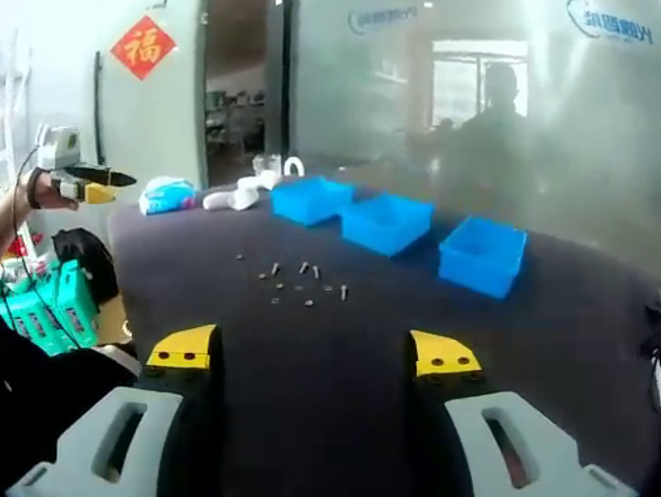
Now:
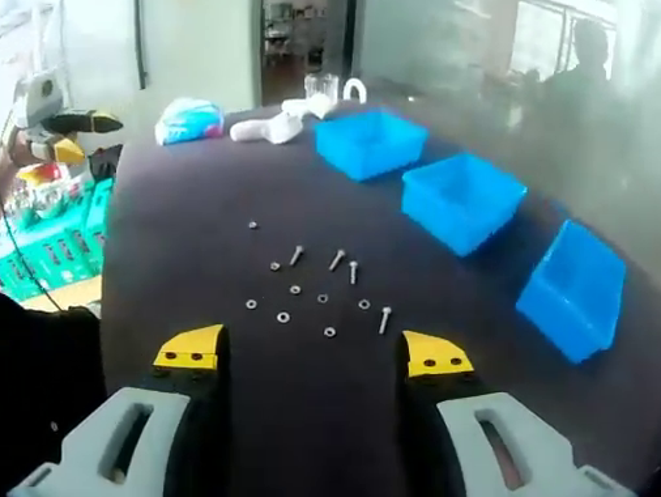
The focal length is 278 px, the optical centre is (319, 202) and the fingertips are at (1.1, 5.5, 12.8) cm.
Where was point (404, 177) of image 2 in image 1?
[340, 212]
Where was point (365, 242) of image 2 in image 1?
[319, 259]
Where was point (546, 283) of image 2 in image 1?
[455, 250]
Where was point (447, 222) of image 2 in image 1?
[375, 235]
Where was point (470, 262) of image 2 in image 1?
[399, 258]
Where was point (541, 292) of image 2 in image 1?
[453, 258]
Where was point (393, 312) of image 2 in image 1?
[349, 289]
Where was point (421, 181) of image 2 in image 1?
[354, 213]
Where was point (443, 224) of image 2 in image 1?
[373, 237]
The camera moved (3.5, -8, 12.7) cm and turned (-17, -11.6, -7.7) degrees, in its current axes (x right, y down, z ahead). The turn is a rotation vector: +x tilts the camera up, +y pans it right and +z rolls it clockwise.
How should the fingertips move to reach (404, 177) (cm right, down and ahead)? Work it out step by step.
Match in image 1: (340, 212)
Lens distortion: small
Without the rotation = (340, 212) rotated by (17, 11.6, 7.7) degrees = (404, 134)
Shift in y = 134 − 177 = -43 px
Pixels from centre = 134 − 202 = -68 px
Depth = (focal length × move down − pixels from centre × move ahead) / shift = (278 × (-8) − (-68) × 12.7) / (-43) = (-2224 − (-863.6)) / (-43) = -1360.4 / (-43) = 31.6 cm
Right of the camera ≈ 10.0 cm
Down from the camera ≈ -2.9 cm
From the fingertips = (right, down, depth) − fingertips = (10.0, -2.9, 31.6) − (1.1, 5.5, 12.8) = (8.9, -8.4, 18.8) cm
Is that point where the fingertips would close? no
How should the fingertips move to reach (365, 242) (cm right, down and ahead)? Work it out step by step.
Match in image 1: (319, 259)
Lens distortion: small
Without the rotation = (319, 259) rotated by (17, 11.6, 7.7) degrees = (374, 179)
Shift in y = 179 − 242 = -63 px
Pixels from centre = 179 − 202 = -23 px
Depth = (focal length × move down − pixels from centre × move ahead) / shift = (278 × (-8) − (-23) × 12.7) / (-63) = (-2224 − (-292.1)) / (-63) = -1931.9 / (-63) = 30.7 cm
Right of the camera = (x − centre x) × depth / focal length = (365 − 319) × 30.7 / 278 = 5.1 cm
Down from the camera = (y − centre y) × depth / focal length = (242 − 202) × 30.7 / 278 = 4.4 cm
From the fingertips = (right, down, depth) − fingertips = (5.1, 4.4, 30.7) − (1.1, 5.5, 12.8) = (4.0, -1.1, 17.9) cm
Is that point where the fingertips would close? no
